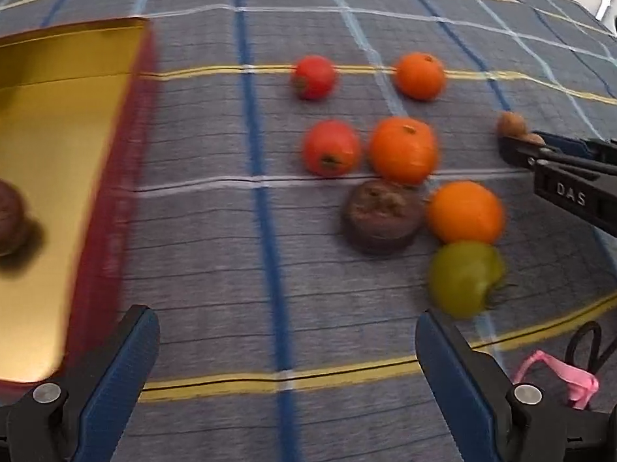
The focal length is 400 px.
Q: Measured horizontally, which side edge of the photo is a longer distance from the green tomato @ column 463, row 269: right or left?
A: left
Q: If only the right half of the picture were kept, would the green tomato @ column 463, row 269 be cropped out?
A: no
